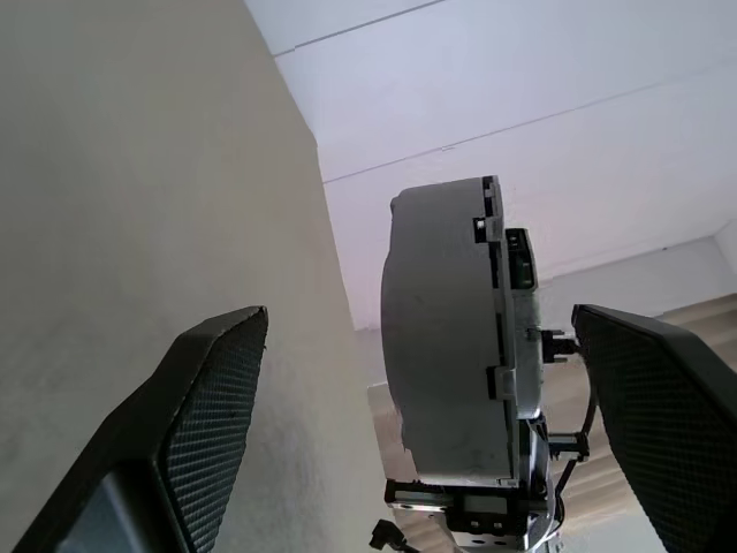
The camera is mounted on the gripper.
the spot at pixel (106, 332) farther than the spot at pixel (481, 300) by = 7.5 cm
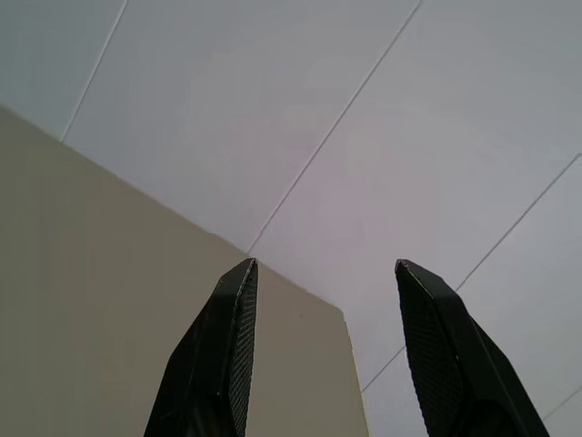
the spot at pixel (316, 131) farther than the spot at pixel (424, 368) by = 57.7 cm
